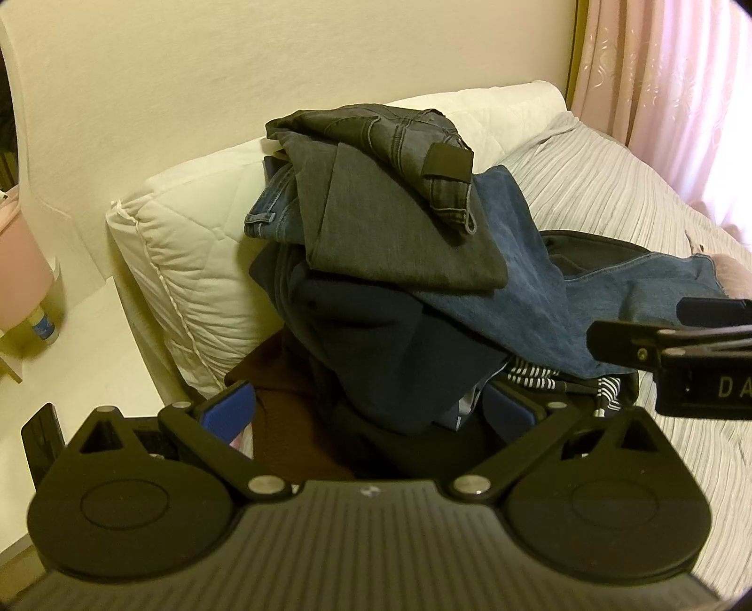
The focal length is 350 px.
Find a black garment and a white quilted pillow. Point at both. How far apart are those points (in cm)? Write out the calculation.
Black garment: at (403, 361), depth ≈ 32.8 cm
White quilted pillow: at (181, 240), depth ≈ 40.8 cm
Difference across the image ≈ 31.5 cm
Depth difference = 40.8 - 32.8 = 8.0 cm
Straight-line distance = √(difference across the image² + depth difference²) = √(31.5² + 8.0²) = 32.5 cm
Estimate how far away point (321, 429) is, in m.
0.40
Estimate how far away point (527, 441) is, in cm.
7.4
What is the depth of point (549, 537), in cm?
4.4
